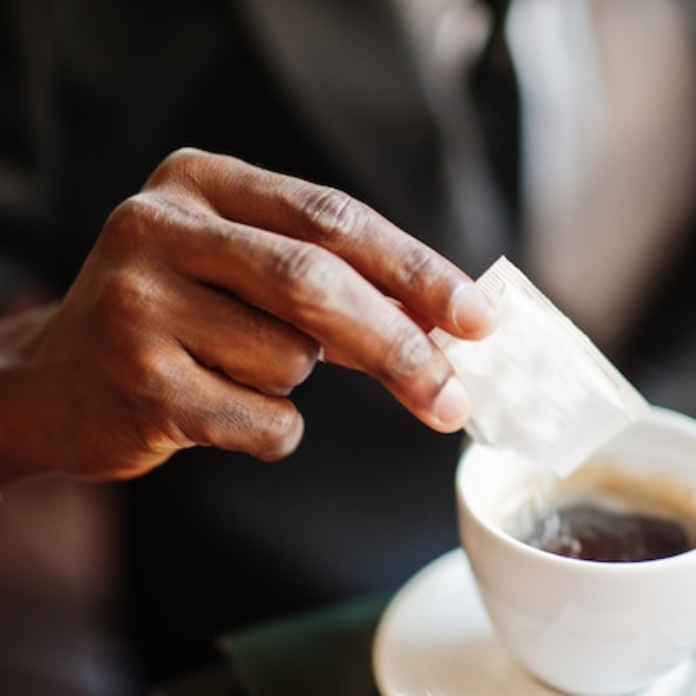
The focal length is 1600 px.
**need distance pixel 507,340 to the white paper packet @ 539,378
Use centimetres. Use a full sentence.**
The estimated distance from the white paper packet @ 539,378 to pixel 507,340 is 1.5 cm.

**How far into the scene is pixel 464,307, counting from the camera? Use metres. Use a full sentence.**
The camera sees pixel 464,307 at a depth of 0.414 m.

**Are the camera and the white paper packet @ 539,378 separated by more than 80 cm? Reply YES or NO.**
NO

